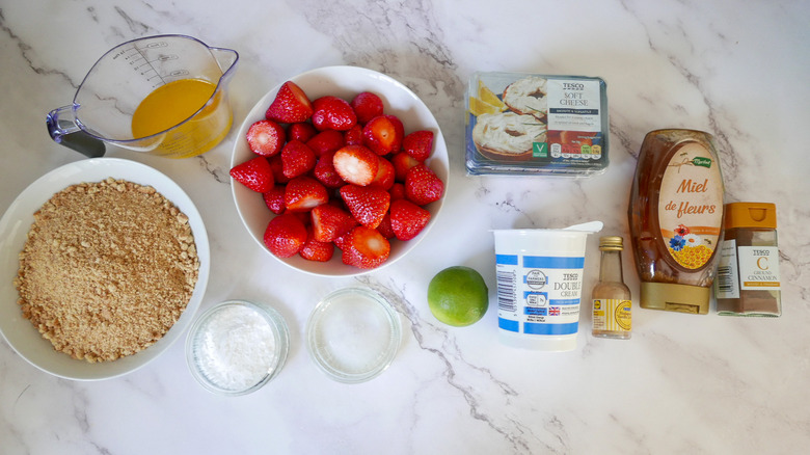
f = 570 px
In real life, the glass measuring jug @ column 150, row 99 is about 0.17 m long.
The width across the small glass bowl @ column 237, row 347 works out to 0.10 m.
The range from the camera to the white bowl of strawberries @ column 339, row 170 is 0.49 m.
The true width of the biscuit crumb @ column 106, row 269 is 0.16 m.
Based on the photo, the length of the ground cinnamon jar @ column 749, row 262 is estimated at 0.10 m.
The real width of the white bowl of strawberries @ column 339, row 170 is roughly 0.19 m.
